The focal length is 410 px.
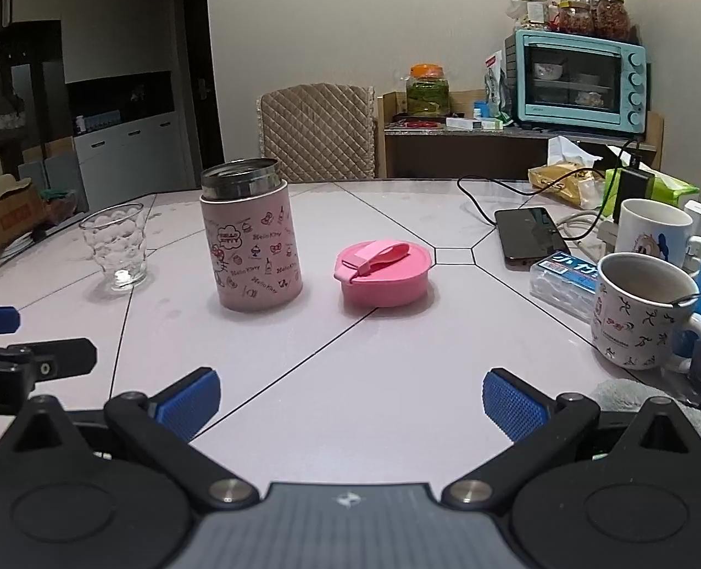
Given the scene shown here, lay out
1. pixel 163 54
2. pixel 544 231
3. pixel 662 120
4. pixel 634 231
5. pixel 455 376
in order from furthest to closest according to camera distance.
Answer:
pixel 163 54 > pixel 662 120 > pixel 544 231 > pixel 634 231 > pixel 455 376

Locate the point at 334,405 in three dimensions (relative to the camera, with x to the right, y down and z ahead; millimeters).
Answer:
(-11, 79, 261)

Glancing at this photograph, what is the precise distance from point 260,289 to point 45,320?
276 mm

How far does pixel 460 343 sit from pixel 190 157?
11.015 ft

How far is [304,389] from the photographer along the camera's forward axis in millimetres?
276

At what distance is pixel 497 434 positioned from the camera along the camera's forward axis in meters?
0.223

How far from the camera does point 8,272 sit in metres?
0.526

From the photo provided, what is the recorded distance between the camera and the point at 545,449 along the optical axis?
0.219ft

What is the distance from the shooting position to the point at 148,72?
252.3 cm

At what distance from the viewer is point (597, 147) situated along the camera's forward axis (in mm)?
1030

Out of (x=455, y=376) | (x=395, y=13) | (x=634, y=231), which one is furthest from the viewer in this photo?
(x=395, y=13)

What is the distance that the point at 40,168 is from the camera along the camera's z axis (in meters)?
2.049

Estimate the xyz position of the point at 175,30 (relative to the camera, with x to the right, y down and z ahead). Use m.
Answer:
(-1.425, -2.059, 2.632)

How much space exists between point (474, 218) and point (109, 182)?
256.7 cm

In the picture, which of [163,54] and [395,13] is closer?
[395,13]

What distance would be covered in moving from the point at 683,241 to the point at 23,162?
118.13 inches

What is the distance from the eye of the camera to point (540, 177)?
630mm

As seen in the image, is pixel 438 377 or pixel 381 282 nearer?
pixel 438 377

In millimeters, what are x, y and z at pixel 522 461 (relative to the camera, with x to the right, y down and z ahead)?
(30, 31, 63)

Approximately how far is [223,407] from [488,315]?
0.227 m

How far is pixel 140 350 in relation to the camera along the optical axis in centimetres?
32.7

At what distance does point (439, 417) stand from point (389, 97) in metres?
1.143

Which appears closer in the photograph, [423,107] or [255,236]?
[255,236]
